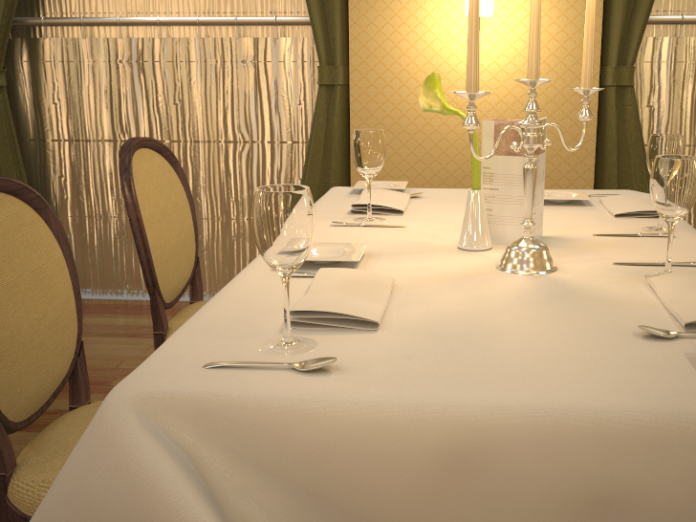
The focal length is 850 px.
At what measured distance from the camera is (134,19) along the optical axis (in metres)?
3.97

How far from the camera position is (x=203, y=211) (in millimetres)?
4146

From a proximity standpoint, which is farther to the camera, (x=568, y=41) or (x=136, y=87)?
(x=136, y=87)

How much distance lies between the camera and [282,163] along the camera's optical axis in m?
4.04

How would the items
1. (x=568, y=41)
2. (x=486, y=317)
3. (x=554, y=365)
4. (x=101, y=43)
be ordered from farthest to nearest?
(x=101, y=43), (x=568, y=41), (x=486, y=317), (x=554, y=365)

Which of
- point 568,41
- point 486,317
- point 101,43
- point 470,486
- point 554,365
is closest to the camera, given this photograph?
point 470,486

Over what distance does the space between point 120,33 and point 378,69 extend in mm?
1245

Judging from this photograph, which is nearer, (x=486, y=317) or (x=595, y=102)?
(x=486, y=317)

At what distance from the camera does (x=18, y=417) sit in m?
1.56

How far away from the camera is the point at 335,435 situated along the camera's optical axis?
1.03m

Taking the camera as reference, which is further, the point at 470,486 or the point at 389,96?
the point at 389,96

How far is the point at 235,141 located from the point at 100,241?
0.86m

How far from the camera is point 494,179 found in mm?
1846

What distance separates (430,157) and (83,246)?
179 centimetres

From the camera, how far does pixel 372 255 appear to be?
1.77 metres

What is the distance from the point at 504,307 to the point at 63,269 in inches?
35.7

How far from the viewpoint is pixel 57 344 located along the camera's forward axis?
1.69 metres

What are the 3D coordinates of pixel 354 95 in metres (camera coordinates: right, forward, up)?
(0.03, 3.74, 0.73)

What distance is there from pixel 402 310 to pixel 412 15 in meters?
2.52

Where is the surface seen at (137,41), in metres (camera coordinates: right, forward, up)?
(-0.98, 4.02, 1.03)

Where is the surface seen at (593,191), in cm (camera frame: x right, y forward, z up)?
(76, 259, 21)

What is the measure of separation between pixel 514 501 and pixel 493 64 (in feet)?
9.46

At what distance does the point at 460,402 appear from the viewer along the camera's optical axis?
1.02m
